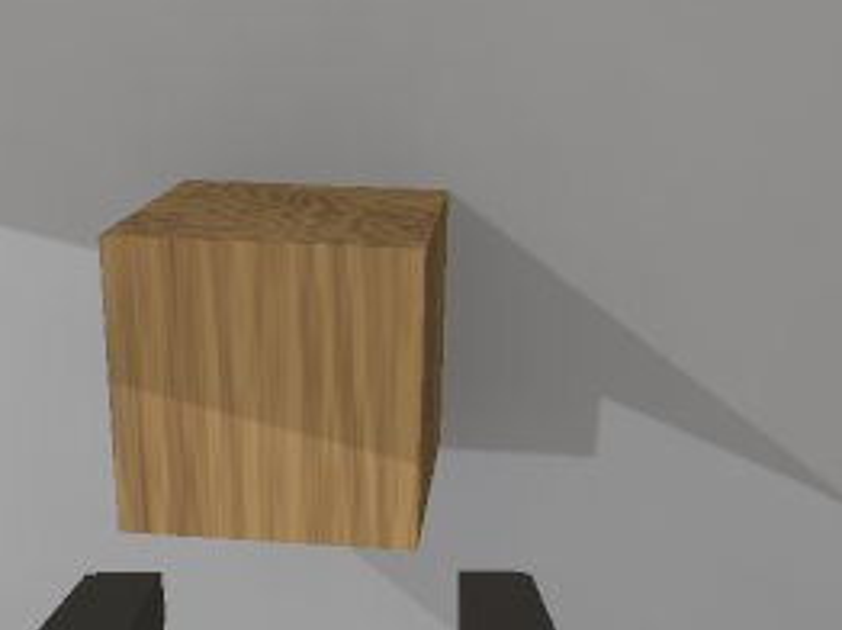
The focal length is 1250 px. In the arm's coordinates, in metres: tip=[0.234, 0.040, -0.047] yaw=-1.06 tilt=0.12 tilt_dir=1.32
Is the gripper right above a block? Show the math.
Block: pixel (277, 361)
Where the gripper would land: (366, 438)
Offset right in the picture ≈ -0.009 m
Offset up in the picture ≈ 0.008 m
Picture right, in the arm's axes = (cos(yaw), sin(yaw)) = (cos(-1.06), sin(-1.06)) = (0.489, -0.872)
Picture up, in the arm's axes = (-sin(yaw), cos(yaw)) = (0.872, 0.489)
Move = offset right * picture right + offset up * picture up = -0.009 * (0.489, -0.872) + 0.008 * (0.872, 0.489) = (0.003, 0.012) m
Goal = tip + move = (0.234, 0.040) + (0.003, 0.012) = (0.237, 0.052) m
Distance to move = sqrt(0.003^2 + 0.012^2) = 0.012 m
Lined up (within 0.02 m)? 0.012 < 0.02, so yes
